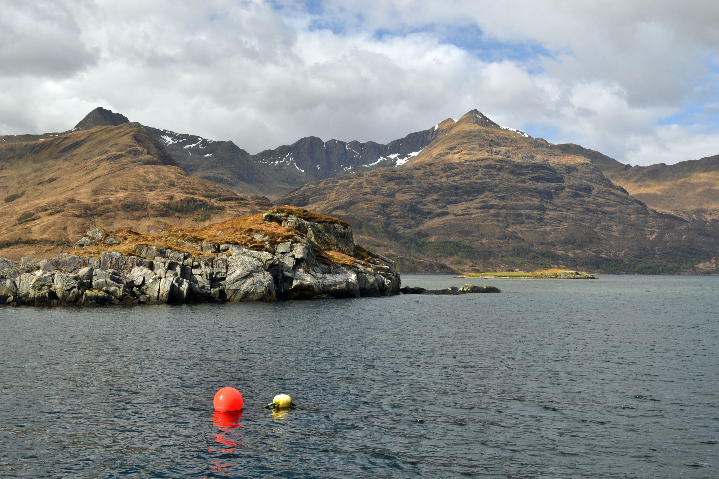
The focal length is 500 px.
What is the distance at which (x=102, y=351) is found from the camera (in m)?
45.2

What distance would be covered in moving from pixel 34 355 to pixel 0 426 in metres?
20.0

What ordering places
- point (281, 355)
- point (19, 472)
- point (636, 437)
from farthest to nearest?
point (281, 355)
point (636, 437)
point (19, 472)

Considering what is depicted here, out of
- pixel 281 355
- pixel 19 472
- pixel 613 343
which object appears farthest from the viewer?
pixel 613 343

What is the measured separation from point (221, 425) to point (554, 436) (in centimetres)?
1717

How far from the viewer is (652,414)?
28.6 meters

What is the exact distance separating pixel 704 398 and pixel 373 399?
69.6 feet

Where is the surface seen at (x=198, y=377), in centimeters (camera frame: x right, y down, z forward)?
(-1178, 1012, 3659)

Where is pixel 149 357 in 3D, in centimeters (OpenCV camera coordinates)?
(-1821, 1022, 4344)

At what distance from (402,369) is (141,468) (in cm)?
2320

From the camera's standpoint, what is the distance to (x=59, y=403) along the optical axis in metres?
29.5

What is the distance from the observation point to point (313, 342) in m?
52.8

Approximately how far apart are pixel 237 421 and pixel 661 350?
1707 inches

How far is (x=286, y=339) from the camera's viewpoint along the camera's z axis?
5406cm

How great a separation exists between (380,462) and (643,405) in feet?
60.5

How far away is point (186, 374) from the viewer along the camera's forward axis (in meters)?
37.5

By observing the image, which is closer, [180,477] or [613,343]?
[180,477]

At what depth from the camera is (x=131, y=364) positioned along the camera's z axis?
132 ft

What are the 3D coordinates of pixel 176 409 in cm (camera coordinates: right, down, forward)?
(-1063, 987, 2900)

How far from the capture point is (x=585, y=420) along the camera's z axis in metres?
27.7

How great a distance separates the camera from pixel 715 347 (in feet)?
171

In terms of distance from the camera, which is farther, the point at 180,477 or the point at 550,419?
the point at 550,419

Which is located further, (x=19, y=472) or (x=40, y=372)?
(x=40, y=372)
